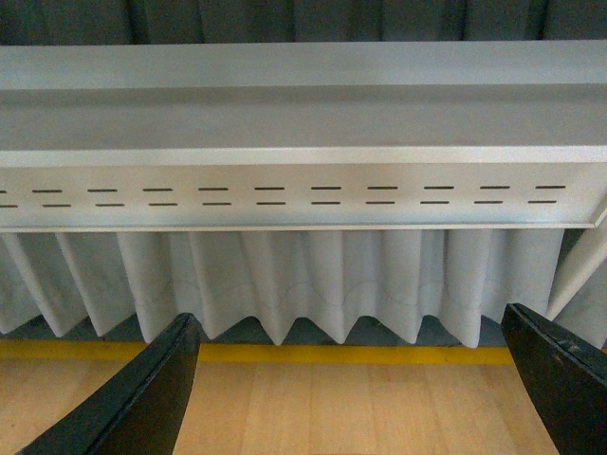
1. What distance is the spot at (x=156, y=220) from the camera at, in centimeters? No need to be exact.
62 centimeters
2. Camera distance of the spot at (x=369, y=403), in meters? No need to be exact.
0.71 meters
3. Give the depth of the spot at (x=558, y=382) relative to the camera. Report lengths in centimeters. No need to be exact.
8 centimeters
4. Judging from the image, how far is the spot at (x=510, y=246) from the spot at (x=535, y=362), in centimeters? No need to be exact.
68 centimeters
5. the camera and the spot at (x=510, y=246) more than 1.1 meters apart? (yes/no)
no
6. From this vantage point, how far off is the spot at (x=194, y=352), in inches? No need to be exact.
4 inches
